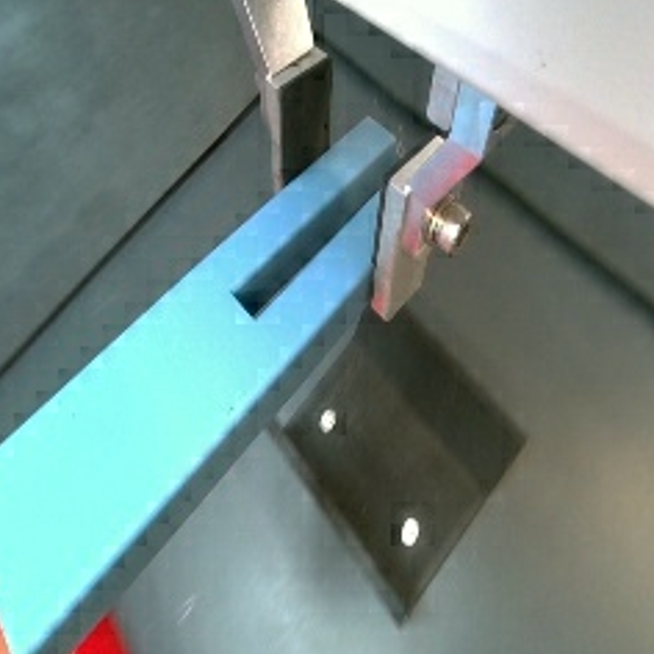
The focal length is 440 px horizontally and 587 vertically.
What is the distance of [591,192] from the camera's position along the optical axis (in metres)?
0.302

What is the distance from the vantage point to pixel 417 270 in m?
0.137

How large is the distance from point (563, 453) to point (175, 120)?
1.209 ft

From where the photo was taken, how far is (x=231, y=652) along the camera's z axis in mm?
273

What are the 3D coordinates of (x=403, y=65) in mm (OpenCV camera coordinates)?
(66, -169, 374)

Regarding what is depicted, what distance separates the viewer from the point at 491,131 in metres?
0.113

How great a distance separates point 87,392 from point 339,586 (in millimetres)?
211

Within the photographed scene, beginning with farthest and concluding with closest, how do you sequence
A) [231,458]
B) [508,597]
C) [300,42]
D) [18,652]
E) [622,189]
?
[622,189] → [508,597] → [300,42] → [231,458] → [18,652]

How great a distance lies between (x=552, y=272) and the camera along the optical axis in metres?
0.318

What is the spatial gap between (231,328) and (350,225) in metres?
0.048

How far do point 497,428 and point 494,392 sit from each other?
2.1 cm

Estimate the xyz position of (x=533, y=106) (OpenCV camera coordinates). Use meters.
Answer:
(0.033, -0.026, 0.069)

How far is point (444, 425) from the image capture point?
0.926 feet

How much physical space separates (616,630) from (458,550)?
0.087 meters

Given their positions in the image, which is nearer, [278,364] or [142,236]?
[278,364]

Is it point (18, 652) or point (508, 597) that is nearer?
point (18, 652)

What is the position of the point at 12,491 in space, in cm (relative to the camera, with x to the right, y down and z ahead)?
(-7.4, 2.9, 9.9)

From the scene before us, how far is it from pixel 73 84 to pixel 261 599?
0.340m

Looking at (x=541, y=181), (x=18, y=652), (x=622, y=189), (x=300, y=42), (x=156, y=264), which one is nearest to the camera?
(x=18, y=652)

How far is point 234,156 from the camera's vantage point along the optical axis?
1.332ft

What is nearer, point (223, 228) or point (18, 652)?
point (18, 652)

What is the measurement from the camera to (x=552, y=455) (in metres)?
0.279

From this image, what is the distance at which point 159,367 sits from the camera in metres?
0.115
